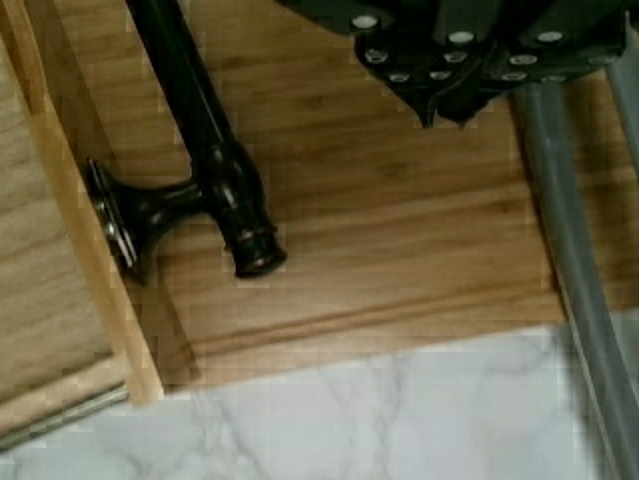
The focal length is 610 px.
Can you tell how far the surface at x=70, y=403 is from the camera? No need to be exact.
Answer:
Close to 23 centimeters.
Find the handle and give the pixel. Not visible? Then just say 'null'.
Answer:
x=206, y=151
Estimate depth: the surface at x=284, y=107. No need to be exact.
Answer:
I'd estimate 33 centimeters.
